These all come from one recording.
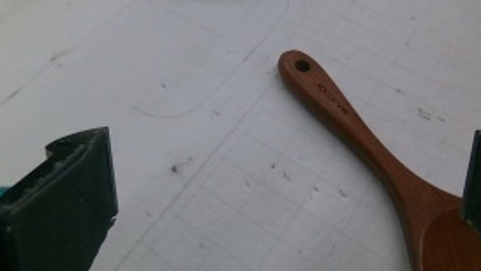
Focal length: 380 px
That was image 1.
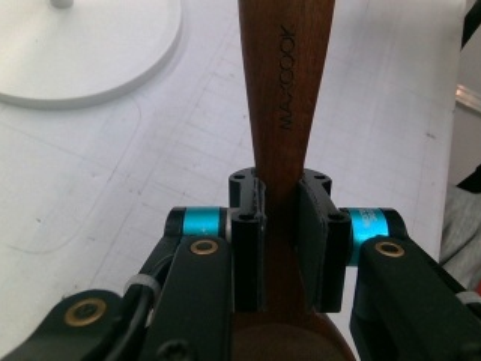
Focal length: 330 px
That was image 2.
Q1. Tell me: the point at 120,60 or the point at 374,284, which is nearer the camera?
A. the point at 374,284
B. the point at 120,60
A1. A.

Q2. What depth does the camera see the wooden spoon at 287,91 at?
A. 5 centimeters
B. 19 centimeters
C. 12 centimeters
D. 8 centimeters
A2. D.

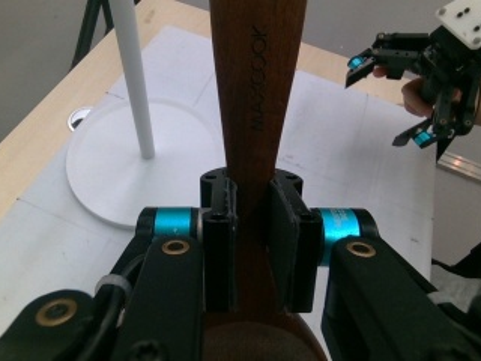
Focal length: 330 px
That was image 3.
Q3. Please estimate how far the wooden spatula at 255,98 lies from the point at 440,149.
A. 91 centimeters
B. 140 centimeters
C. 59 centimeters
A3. C.

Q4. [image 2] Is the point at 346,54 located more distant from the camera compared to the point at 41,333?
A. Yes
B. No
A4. A.

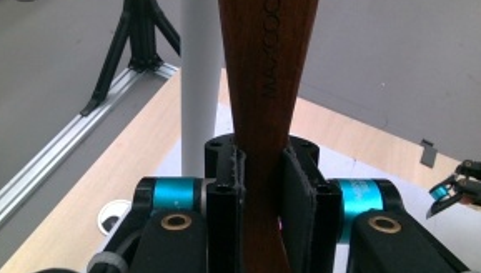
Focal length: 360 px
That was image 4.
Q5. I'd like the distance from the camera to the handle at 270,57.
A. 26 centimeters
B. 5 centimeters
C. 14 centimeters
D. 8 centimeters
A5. D.

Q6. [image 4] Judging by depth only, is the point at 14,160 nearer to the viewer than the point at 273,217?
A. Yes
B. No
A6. B.

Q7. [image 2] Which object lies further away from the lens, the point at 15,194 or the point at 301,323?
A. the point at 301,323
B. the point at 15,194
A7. B.

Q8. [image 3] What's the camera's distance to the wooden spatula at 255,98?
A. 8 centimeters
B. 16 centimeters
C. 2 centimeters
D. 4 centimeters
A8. A.

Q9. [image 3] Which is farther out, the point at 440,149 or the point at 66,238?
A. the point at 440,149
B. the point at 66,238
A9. A.

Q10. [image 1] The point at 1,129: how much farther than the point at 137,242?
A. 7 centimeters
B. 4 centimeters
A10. B.

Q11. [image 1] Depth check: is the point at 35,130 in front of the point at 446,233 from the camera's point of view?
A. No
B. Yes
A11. A.

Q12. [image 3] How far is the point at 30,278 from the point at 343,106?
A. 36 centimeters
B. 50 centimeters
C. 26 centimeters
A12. B.

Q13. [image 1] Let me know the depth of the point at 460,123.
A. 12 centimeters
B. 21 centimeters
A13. B.

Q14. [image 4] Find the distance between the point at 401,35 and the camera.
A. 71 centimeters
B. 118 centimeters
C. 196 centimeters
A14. C.

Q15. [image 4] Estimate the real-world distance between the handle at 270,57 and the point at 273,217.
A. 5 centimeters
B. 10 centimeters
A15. A.

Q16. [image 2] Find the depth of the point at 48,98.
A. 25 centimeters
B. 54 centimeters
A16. A.

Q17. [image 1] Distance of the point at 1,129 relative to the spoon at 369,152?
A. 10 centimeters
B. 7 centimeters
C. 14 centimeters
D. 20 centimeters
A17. D.

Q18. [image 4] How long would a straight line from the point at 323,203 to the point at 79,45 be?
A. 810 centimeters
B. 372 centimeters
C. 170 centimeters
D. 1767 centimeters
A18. C.

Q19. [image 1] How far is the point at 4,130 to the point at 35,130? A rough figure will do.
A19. 2 centimeters

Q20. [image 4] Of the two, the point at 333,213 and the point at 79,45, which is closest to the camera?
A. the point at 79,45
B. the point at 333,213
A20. B.

